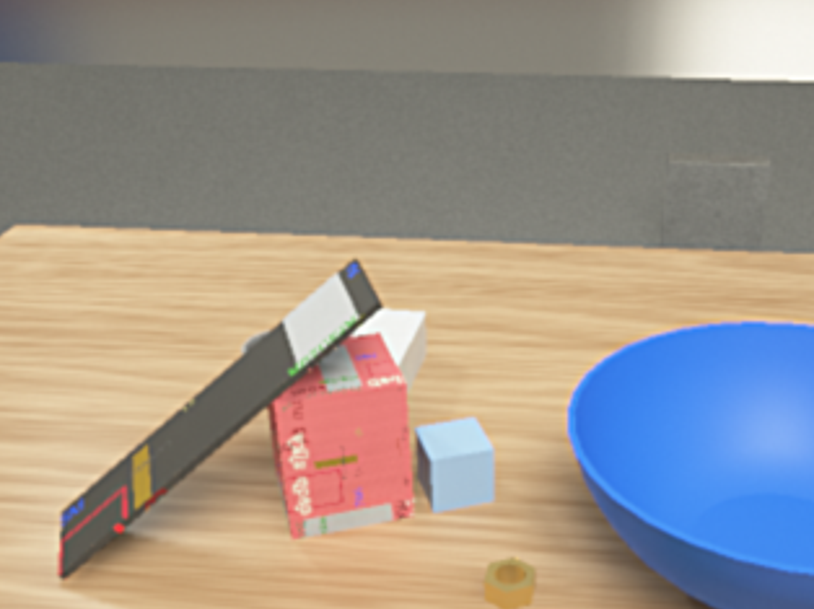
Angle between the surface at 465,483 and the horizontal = 90°
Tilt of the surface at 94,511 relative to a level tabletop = 36°
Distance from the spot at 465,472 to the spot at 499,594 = 0.07 m
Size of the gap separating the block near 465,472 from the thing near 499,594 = 0.05 m
